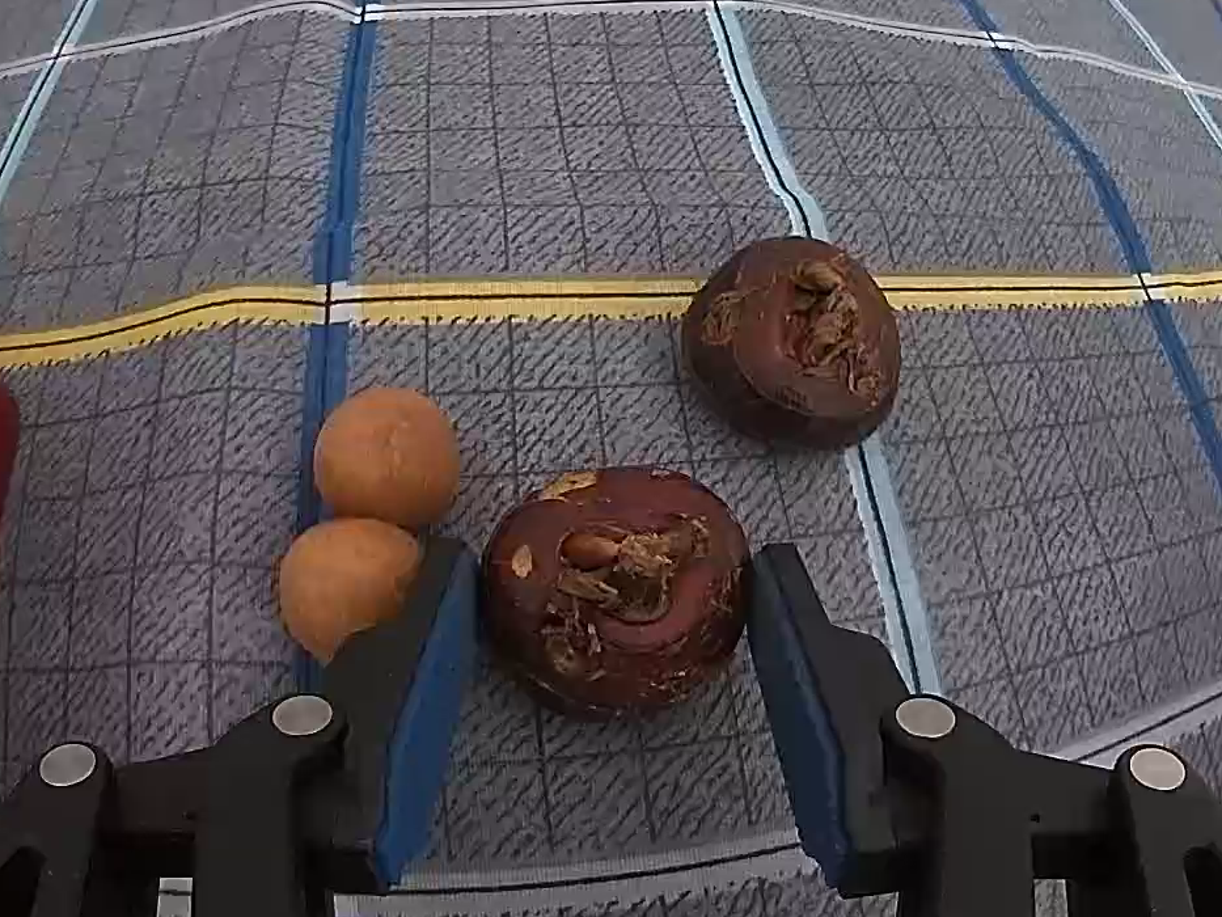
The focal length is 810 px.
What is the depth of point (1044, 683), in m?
0.13
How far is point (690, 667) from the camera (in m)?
0.11
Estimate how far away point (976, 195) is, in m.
0.20
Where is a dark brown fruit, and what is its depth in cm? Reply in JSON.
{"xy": [617, 574], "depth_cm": 10.7}
